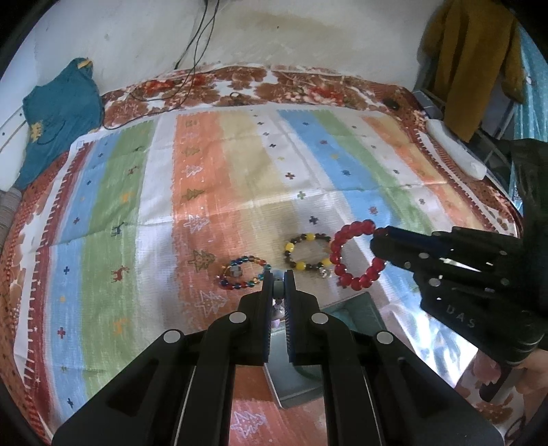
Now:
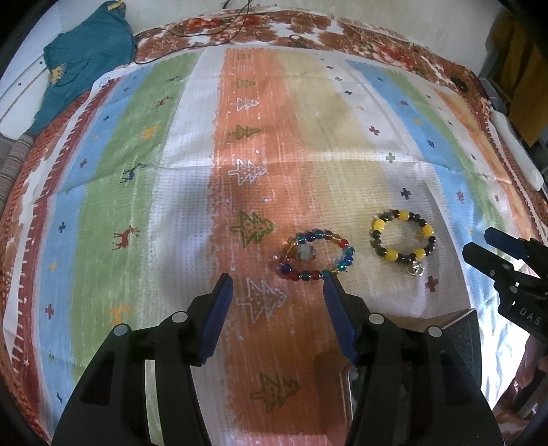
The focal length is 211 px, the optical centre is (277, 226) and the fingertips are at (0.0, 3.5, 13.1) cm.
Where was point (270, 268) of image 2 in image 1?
[214, 283]
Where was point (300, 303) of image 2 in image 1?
[236, 303]
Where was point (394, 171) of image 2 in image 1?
[304, 205]
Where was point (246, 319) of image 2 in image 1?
[201, 315]
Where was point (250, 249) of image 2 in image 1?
[201, 273]
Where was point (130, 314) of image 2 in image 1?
[128, 323]
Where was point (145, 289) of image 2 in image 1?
[137, 306]
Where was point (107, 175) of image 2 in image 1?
[99, 231]
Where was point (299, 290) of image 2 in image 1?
[234, 296]
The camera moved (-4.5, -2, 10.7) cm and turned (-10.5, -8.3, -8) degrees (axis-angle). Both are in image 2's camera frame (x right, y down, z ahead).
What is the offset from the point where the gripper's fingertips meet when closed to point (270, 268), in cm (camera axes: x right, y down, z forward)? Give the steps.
Match in image 1: (214, 283)
Lens distortion: too large to triangulate
Depth by eye ≈ 18.3 cm
Right of the camera = (x - centre x) * depth / focal length = (270 - 277) * 18.3 / 211 = -0.6 cm
Down from the camera = (y - centre y) * depth / focal length = (268 - 226) * 18.3 / 211 = 3.6 cm
Offset = (right, down, depth) - fingertips = (-0.6, 3.6, 18.3) - (0.0, 3.5, 13.1) = (-0.6, 0.1, 5.2) cm
Between the fingers? no
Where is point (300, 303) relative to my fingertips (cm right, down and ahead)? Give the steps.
Match in image 1: (236, 303)
Lens distortion: small
With the camera's turn undone = (236, 303) rotated by (10.5, 8.3, 8) degrees = (261, 257)
Disparity in y = 257 - 303 = -46 px
Pixels from centre = 257 - 226 = 31 px
Depth = (focal length * move down - pixels from centre * move ahead) / disparity = (211 * (-2) - 31 * 10.7) / (-46) = (-422 - 331.7) / (-46) = -753.7 / (-46) = 16.4 cm
Right of the camera ≈ 1.9 cm
Down from the camera ≈ 6.3 cm
Offset = (right, down, depth) - fingertips = (1.9, 6.3, 16.4) - (0.0, 3.5, 13.1) = (1.9, 2.8, 3.3) cm
Between the fingers? no
